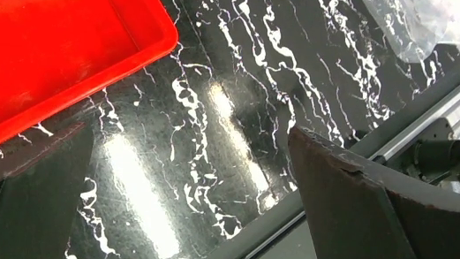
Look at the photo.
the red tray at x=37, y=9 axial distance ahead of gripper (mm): 228
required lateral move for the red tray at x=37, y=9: left
